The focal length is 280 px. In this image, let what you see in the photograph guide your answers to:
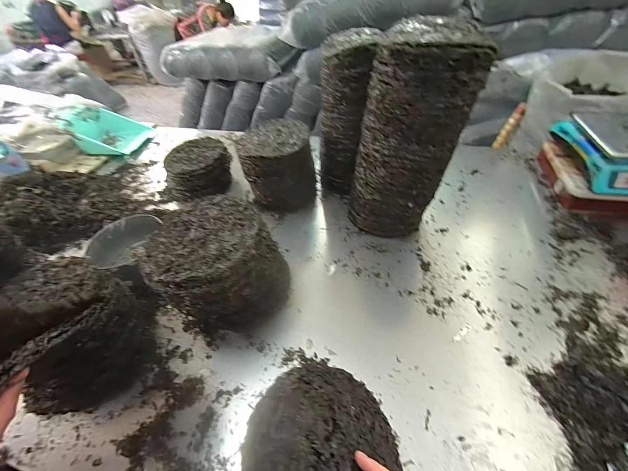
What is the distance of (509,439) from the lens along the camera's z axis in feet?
1.382

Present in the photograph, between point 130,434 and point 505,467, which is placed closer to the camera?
point 505,467

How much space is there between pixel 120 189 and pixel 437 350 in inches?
43.68

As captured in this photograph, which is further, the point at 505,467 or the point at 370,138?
the point at 370,138

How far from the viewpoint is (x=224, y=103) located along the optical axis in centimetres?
197.6

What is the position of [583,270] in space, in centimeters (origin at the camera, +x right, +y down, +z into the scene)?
(58.6, 7.7, 60.9)

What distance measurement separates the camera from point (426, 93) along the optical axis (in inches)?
18.28

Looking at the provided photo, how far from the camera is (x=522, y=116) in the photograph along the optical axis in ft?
3.439

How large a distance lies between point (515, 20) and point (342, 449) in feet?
5.704

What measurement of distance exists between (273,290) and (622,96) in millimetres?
1199

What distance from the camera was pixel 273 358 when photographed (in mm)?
537

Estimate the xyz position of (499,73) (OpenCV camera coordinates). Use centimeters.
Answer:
(84.3, -73.7, 127.4)

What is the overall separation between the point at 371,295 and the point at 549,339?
0.331 m

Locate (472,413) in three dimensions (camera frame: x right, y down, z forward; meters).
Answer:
(0.253, 0.285, 0.447)

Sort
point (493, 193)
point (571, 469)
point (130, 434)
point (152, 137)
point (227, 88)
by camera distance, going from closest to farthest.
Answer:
point (571, 469), point (130, 434), point (493, 193), point (152, 137), point (227, 88)

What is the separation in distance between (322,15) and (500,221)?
130.8cm

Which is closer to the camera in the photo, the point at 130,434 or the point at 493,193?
the point at 130,434

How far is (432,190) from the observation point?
635 millimetres

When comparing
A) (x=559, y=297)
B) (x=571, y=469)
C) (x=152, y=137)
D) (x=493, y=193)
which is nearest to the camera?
(x=571, y=469)

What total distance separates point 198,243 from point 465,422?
0.523 m

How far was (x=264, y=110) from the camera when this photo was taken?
1.856 metres

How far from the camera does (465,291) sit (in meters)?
0.604

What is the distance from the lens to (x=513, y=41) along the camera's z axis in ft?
4.159
